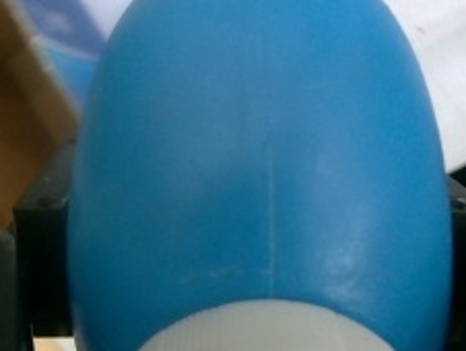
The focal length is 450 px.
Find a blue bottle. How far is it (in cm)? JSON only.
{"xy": [260, 252], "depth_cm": 6.1}
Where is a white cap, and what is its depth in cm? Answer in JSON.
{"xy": [262, 347], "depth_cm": 5.3}
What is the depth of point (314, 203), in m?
0.062
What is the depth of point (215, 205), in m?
0.063
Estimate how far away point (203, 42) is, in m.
0.071
